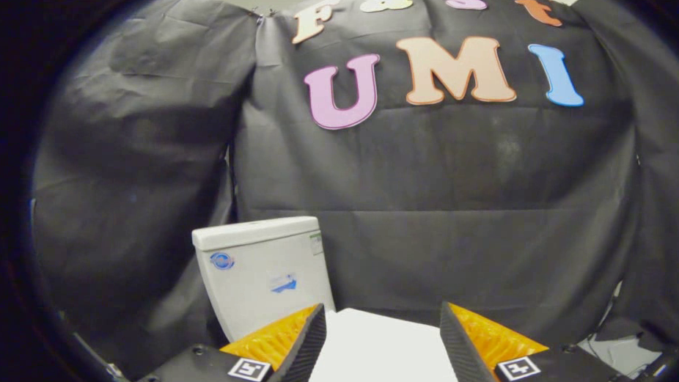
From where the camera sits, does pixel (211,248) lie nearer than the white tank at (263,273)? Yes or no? Yes.
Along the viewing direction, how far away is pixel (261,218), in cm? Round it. 90 centimetres.
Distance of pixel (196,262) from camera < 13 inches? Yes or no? No.
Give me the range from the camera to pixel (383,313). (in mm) 699 millimetres.
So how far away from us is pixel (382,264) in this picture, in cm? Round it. 71 centimetres.
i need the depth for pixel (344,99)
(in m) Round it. 0.77 metres.
